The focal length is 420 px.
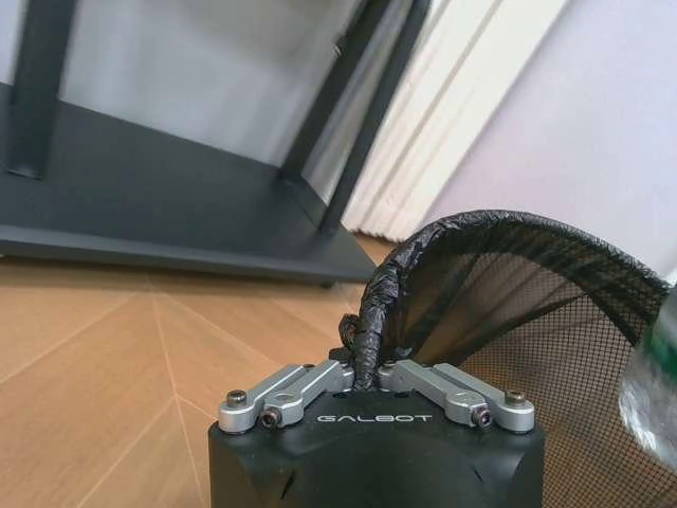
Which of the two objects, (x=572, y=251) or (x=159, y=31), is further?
(x=159, y=31)

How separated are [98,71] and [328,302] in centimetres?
61.3

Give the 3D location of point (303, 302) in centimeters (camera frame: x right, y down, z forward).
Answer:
(-6.9, 7.9, 78.8)

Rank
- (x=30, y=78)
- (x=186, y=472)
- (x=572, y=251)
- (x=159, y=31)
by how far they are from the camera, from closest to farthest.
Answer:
1. (x=572, y=251)
2. (x=186, y=472)
3. (x=30, y=78)
4. (x=159, y=31)

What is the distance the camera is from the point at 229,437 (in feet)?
0.464

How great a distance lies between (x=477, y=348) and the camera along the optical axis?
269 mm

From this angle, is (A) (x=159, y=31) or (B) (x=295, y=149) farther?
(B) (x=295, y=149)

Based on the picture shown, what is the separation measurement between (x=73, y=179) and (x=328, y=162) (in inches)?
22.96

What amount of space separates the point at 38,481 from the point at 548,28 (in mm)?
1276

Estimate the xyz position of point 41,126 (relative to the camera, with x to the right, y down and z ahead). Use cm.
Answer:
(-36.8, -16.5, 51.1)

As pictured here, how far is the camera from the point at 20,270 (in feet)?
1.698

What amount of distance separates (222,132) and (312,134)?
0.208m

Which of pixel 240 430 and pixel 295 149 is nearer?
pixel 240 430

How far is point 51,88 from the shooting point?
19.65 inches

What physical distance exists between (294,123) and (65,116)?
493 millimetres

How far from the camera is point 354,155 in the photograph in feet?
2.657

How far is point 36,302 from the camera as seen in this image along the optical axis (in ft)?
1.620

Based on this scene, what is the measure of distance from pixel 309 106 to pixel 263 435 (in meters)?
0.983

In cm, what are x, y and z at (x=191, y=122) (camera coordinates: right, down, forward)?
(-32.4, -30.3, 91.3)

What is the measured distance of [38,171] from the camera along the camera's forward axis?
1.748 ft

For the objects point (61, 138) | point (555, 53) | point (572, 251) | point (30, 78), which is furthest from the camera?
point (555, 53)

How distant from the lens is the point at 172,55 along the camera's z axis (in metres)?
0.814

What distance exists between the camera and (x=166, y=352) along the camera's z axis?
0.534m
